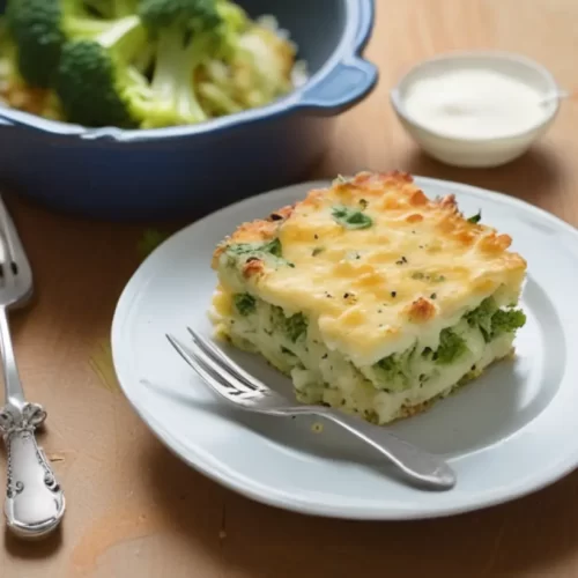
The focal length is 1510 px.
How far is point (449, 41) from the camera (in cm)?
80.6
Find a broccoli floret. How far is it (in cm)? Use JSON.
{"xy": [103, 76], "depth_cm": 67.1}
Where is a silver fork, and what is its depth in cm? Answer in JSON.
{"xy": [282, 406], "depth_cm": 55.4}
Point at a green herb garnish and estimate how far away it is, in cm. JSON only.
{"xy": [352, 217], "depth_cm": 58.8}
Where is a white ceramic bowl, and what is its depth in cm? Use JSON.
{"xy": [479, 145], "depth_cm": 69.0}
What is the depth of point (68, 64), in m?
0.674
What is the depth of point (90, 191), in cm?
65.3
